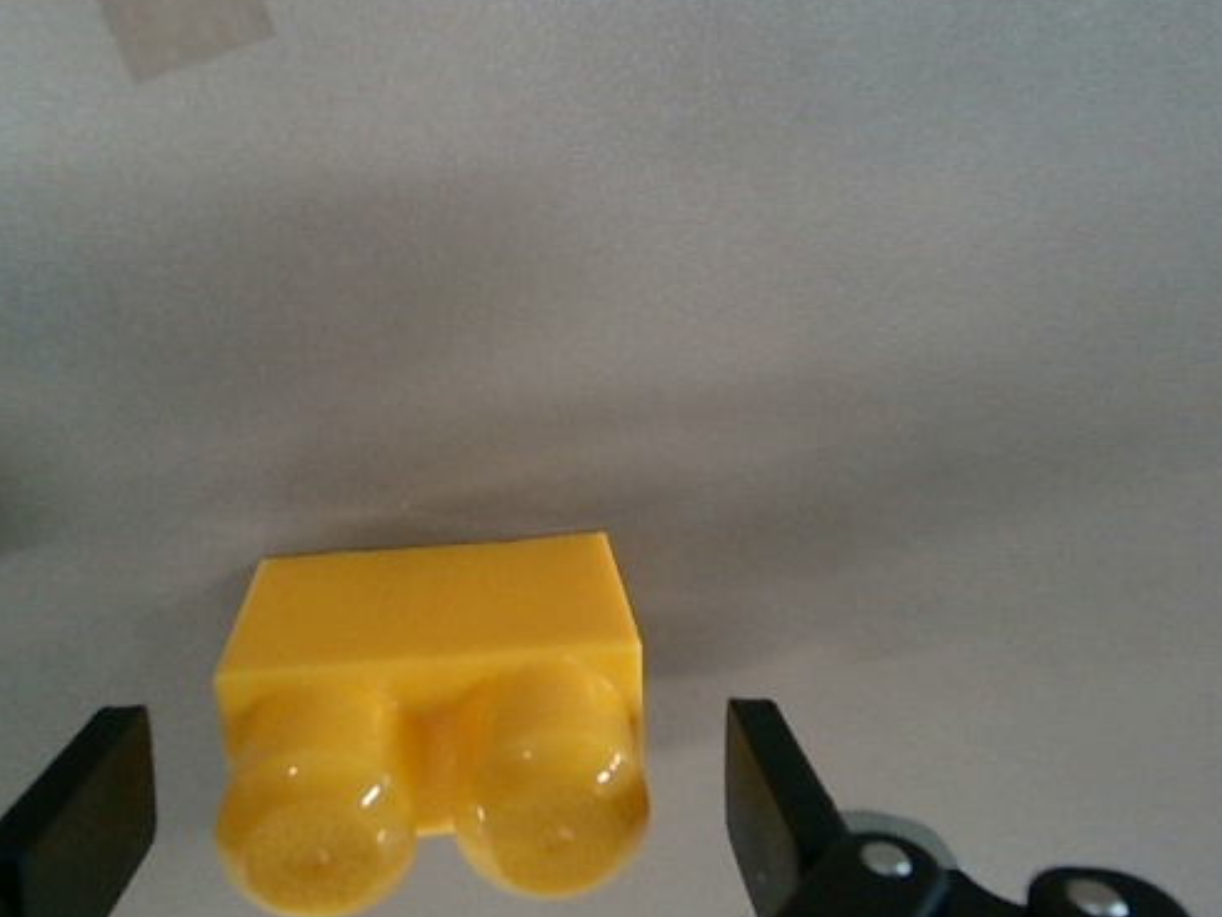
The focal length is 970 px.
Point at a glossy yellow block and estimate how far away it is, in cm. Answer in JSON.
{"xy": [451, 688], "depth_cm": 14.2}
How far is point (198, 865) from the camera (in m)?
0.19
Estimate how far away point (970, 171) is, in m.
0.16
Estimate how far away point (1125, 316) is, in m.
0.17
